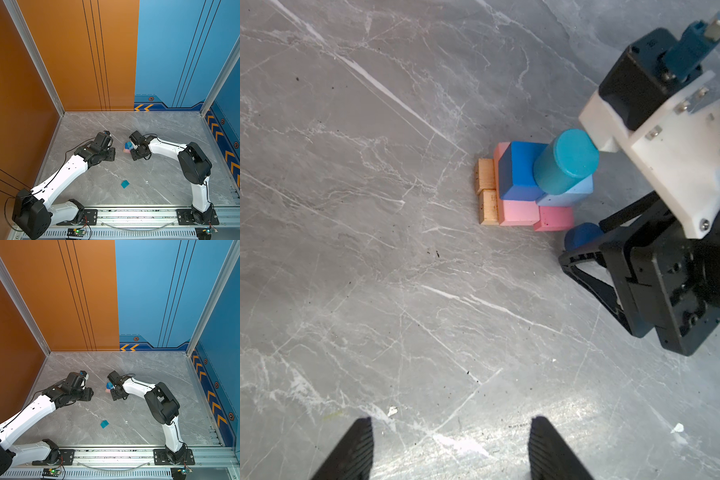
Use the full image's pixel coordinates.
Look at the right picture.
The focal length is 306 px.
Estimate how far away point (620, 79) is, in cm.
15.7
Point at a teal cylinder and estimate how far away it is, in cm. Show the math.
Pixel: (564, 159)
Edge pixels: (551, 143), (578, 183)
Apparent span = sqrt((578 - 551)^2 + (183 - 143)^2) = 48 px
Real span ≈ 2.8 cm
Distance from the camera = focal length * real span / apparent span = 306 * 2.8 / 48 = 17.8 cm
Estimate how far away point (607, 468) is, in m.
0.25
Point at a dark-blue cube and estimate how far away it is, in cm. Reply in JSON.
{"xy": [520, 172], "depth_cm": 20.8}
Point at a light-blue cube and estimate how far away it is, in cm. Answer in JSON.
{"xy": [570, 194], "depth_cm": 21.4}
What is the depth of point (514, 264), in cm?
26.2
